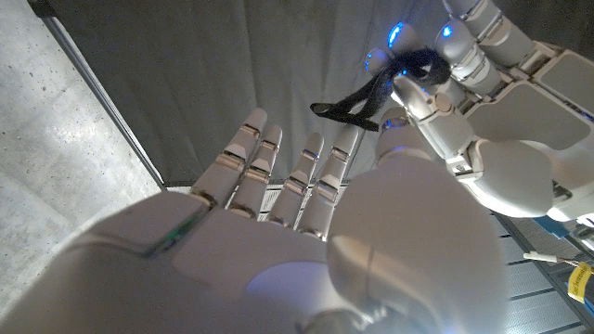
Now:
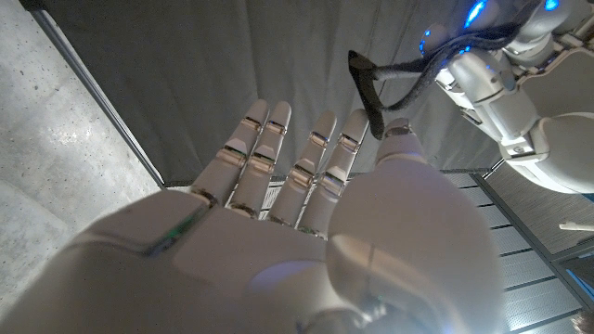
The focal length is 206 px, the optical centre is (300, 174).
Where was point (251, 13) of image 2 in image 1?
[251, 24]
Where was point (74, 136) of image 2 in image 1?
[78, 136]
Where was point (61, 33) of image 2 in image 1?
[70, 39]
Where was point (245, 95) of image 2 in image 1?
[244, 100]
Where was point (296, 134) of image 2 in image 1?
[293, 140]
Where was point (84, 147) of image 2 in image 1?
[88, 146]
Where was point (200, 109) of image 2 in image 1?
[200, 112]
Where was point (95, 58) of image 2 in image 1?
[100, 63]
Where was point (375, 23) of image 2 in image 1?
[370, 36]
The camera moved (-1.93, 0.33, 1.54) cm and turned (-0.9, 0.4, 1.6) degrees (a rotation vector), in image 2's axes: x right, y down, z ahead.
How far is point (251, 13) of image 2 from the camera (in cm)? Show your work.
Same point in image 1: (251, 24)
Lens distortion: small, but non-square pixels can throw off triangulation
Depth: about 44.6 cm
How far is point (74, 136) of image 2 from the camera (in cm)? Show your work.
Same point in image 1: (78, 136)
Lens distortion: small
Corrected for the turn = (78, 136) rotated by (0.9, -0.4, -1.6) degrees = (73, 139)
Shift in y = 139 - 136 = 3 px, too small to triangulate
Depth: about 56.1 cm
